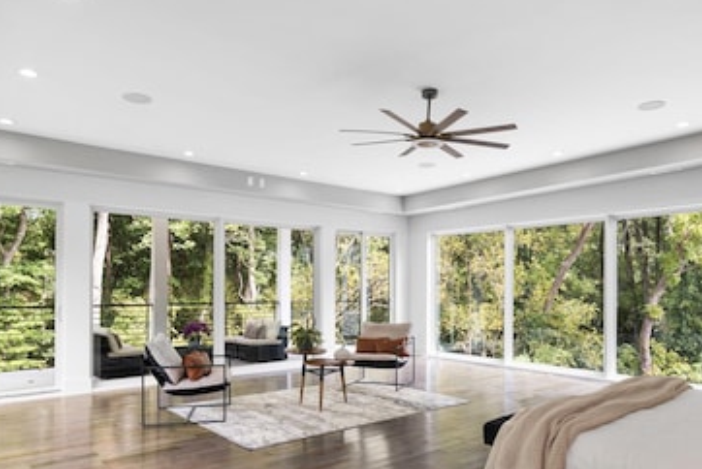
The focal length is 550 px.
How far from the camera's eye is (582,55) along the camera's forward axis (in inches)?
157

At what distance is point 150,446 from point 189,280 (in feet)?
12.0

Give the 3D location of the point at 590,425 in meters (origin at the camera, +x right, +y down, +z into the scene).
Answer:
(1.25, 1.00, 2.69)

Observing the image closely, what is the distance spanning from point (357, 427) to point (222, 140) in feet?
11.7

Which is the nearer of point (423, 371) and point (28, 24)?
point (28, 24)

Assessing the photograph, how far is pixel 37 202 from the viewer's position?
6.62 metres

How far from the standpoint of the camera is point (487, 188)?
8328mm

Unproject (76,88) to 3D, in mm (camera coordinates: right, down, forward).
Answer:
(-2259, -1180, 4831)

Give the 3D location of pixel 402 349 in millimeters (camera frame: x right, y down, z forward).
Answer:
(677, 1512, 6930)

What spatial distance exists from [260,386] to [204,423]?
1859 mm

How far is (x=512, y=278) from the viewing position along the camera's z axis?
28.3 feet

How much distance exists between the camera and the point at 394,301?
33.4 feet

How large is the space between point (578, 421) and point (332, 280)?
6.64m

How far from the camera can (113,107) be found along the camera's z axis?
5329 mm

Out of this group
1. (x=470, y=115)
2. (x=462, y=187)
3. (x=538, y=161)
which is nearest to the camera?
(x=470, y=115)

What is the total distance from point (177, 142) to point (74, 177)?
4.57ft

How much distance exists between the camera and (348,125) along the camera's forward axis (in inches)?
224

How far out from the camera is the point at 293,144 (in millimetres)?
6530

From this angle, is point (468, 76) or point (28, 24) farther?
point (468, 76)

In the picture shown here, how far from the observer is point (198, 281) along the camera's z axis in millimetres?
7750

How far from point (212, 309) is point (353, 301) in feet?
8.98

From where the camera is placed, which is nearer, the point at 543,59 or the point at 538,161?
the point at 543,59

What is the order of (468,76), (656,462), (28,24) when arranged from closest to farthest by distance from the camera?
(656,462)
(28,24)
(468,76)
